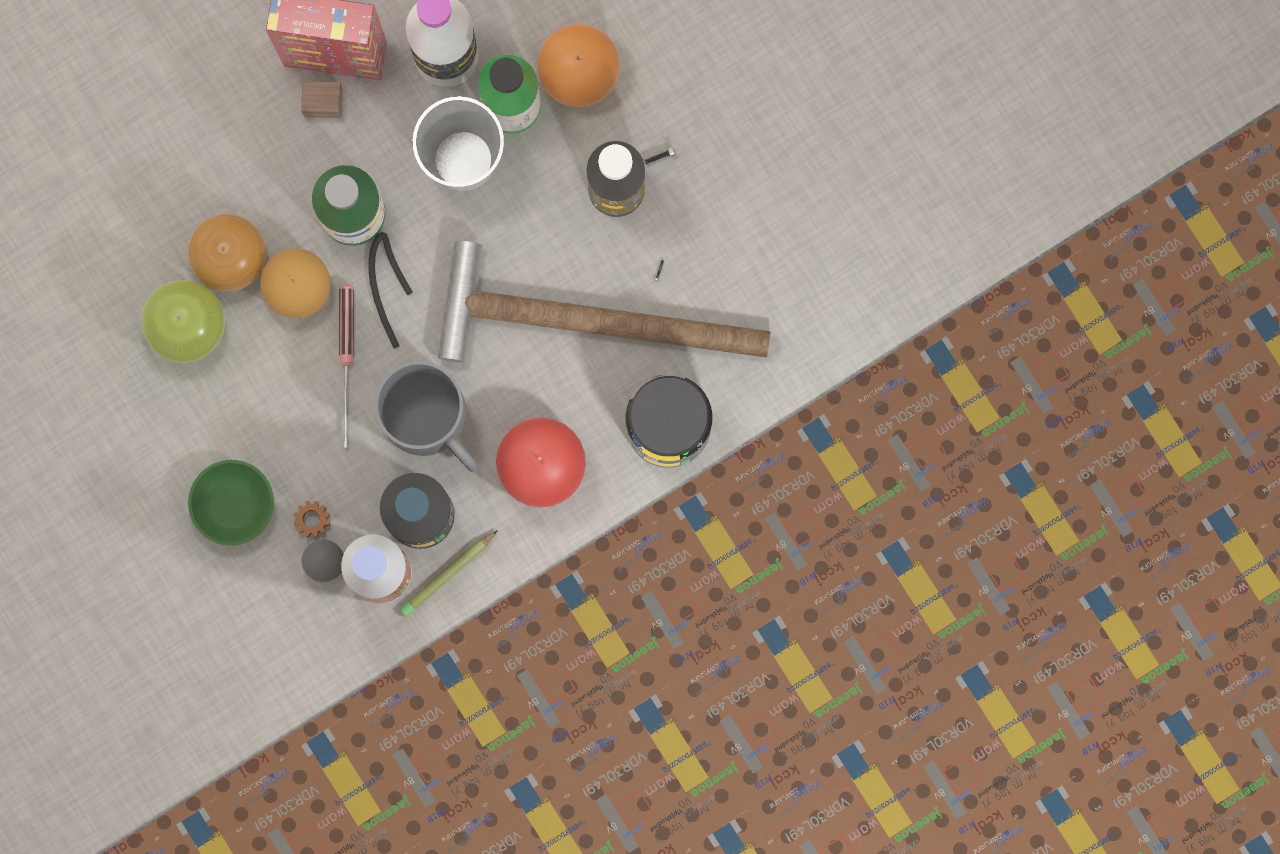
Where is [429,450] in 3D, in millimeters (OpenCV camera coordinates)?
(-192, 21, 3627)

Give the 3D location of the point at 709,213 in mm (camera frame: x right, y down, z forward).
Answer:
(65, -199, 3698)

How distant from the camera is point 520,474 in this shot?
360.5cm

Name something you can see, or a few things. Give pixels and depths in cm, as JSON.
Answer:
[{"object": "block", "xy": [322, 99], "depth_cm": 367.2}]

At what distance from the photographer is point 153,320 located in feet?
11.892

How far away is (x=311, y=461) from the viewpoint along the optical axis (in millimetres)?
3677

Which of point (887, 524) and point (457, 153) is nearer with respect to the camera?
point (457, 153)

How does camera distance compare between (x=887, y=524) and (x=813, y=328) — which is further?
(x=887, y=524)

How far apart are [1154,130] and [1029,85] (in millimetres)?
124

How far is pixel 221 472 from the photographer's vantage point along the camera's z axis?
3666 millimetres

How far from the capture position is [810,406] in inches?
169.28

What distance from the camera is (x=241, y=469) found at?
3663mm

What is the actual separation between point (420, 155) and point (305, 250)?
145 millimetres

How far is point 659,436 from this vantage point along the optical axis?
11.727 ft

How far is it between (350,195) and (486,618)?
839 mm

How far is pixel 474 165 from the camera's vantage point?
3.698 meters

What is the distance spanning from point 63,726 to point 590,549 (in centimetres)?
80.4
